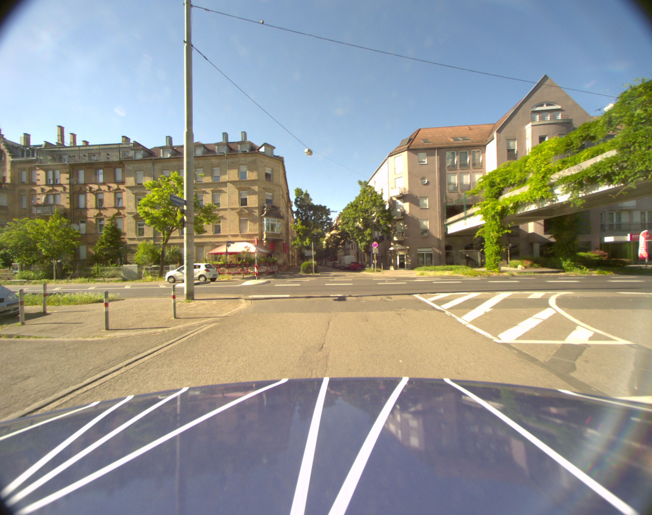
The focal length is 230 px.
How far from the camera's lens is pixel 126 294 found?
12154mm

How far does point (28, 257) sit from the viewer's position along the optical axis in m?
27.1

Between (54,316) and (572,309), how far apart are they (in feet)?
50.7

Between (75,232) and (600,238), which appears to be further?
(600,238)

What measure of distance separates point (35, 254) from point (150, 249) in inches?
481

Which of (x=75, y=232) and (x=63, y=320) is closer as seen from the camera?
(x=63, y=320)

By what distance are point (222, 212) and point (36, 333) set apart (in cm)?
2786

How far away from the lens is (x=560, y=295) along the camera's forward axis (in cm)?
885

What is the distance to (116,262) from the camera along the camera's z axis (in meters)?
32.7

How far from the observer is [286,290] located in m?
12.0

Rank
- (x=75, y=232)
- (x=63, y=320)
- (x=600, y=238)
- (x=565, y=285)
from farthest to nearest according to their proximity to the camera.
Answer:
(x=600, y=238), (x=75, y=232), (x=565, y=285), (x=63, y=320)

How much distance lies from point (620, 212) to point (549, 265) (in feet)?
49.3

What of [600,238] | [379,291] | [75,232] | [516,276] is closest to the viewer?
[379,291]

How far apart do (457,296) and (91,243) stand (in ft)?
148

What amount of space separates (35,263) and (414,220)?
44.9m

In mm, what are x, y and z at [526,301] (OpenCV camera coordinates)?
(6748, 1465, 7814)

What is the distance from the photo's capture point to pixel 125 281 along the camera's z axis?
2169cm

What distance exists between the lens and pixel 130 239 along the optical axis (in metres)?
32.4

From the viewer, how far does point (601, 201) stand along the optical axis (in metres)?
15.1

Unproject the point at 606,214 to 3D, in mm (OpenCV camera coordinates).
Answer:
(33052, -5069, 27511)

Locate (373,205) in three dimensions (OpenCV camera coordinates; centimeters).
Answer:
(531, -577, 2629)

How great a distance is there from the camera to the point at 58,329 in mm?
6015

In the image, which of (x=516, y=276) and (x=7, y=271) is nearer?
(x=516, y=276)
